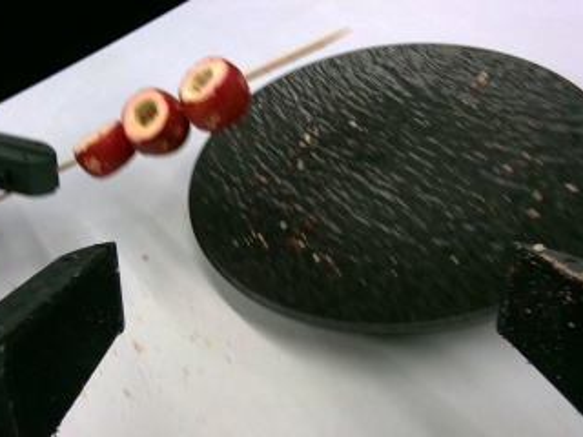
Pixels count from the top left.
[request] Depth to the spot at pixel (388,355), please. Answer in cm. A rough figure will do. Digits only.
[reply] 16
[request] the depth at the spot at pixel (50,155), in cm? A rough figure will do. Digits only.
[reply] 19
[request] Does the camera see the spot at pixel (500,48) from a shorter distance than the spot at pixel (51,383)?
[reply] no
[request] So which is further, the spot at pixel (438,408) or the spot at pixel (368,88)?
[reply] spot at pixel (368,88)
